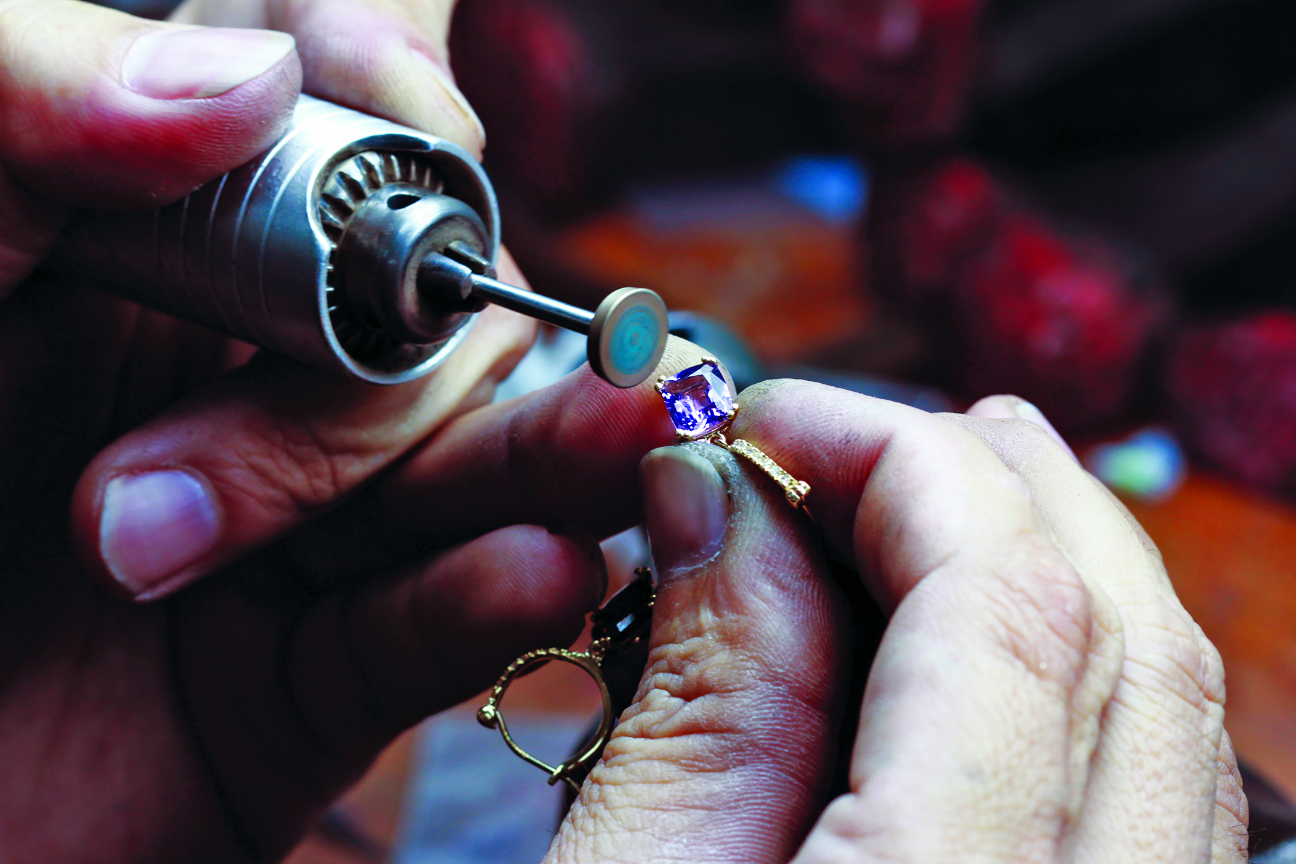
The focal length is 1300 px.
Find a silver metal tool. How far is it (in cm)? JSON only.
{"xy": [342, 257], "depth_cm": 15.8}
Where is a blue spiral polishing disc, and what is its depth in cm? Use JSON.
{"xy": [627, 336], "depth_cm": 14.6}
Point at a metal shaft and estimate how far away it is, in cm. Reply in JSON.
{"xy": [533, 305], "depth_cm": 15.6}
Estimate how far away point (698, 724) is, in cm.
14.5
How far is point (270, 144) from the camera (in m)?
0.163
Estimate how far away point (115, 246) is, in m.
0.172
